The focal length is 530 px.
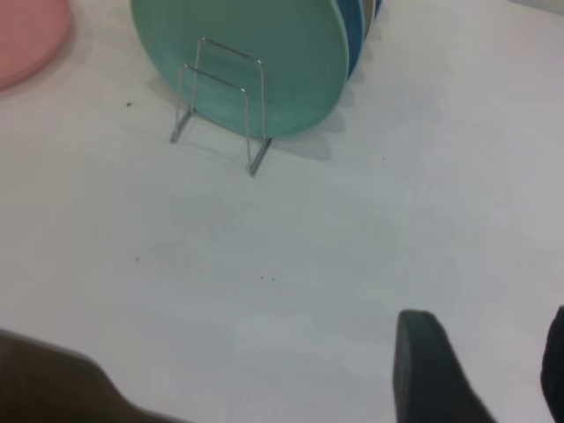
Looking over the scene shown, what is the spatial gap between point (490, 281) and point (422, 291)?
0.064 meters

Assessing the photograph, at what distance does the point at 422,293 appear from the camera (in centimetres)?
46.4

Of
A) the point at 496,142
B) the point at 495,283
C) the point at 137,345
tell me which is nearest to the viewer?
the point at 137,345

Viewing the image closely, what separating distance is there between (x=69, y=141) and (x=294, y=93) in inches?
8.50

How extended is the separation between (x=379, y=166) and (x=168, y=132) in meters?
0.209

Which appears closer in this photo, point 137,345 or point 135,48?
point 137,345

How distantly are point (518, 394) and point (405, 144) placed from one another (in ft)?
0.828

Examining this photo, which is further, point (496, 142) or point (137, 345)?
point (496, 142)

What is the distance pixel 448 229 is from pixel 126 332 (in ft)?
0.978

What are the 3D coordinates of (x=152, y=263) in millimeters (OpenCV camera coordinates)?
(-104, 40, 450)

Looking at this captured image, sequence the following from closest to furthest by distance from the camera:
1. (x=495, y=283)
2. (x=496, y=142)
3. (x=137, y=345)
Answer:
(x=137, y=345) → (x=495, y=283) → (x=496, y=142)

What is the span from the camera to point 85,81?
1.786 ft

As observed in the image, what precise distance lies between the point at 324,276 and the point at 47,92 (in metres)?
0.327

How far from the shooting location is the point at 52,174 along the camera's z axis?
48.5 cm

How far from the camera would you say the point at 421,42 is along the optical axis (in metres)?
0.632

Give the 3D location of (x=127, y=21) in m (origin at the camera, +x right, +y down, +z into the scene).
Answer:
(-0.165, -0.214, 0.595)

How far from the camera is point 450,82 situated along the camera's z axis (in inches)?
23.73

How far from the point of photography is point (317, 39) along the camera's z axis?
16.80 inches

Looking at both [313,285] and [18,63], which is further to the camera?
[18,63]

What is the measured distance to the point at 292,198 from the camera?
499 millimetres

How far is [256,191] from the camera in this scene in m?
0.499

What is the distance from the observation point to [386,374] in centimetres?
42.4

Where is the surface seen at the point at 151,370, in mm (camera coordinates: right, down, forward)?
(-95, 116, 405)
